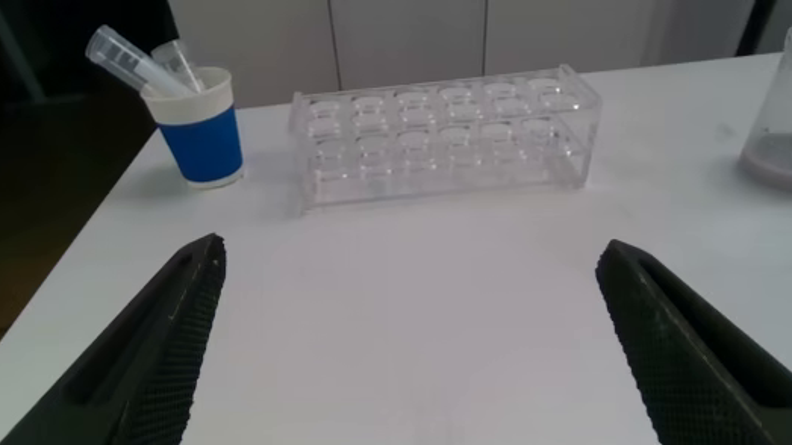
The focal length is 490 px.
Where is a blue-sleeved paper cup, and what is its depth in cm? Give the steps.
Position in the image: (194, 118)
Edges: (190, 97), (221, 185)
Size in pixels = √((221 - 190)² + (185 - 97)²) = 93 px
True size ≈ 8.6 cm
Distance from the camera = focal length · true size / size in pixels = 490 · 8.6 / 93 = 45.3 cm
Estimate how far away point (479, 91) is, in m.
0.406
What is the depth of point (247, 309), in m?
0.335
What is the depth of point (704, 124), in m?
0.469
